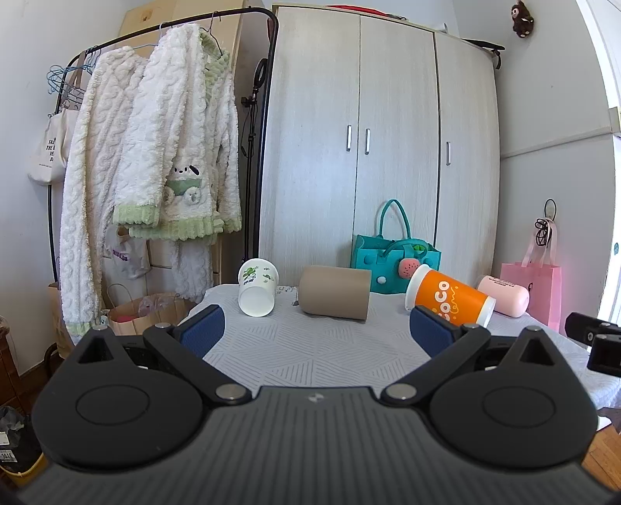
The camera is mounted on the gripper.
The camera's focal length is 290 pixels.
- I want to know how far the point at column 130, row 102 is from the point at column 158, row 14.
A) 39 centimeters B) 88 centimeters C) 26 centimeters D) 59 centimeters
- B
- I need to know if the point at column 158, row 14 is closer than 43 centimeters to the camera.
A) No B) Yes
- A
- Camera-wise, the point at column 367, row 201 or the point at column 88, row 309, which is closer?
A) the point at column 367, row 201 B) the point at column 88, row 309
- B
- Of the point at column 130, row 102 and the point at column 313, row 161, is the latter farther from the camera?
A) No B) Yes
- B
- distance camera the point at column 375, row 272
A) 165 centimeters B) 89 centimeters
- B
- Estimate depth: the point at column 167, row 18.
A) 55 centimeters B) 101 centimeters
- B
